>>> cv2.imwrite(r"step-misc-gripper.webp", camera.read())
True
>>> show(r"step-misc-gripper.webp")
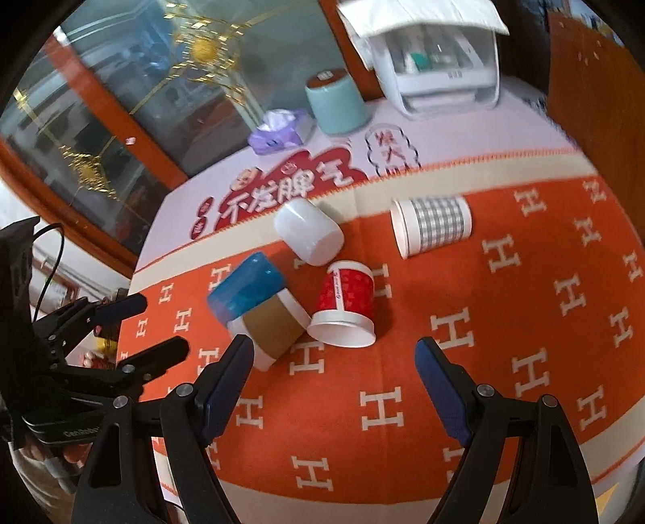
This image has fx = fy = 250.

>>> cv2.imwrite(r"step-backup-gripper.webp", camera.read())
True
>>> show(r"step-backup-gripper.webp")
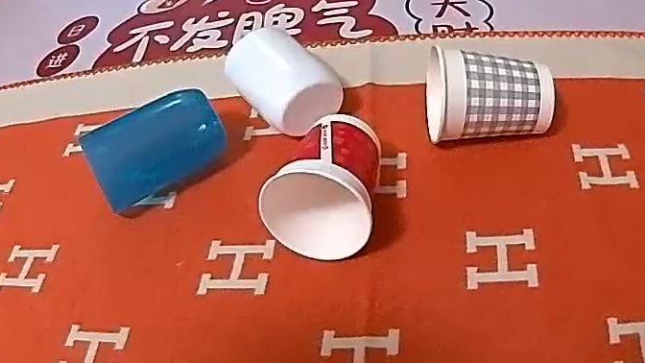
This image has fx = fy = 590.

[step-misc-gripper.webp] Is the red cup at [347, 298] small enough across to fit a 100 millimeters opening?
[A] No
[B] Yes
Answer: [B] Yes
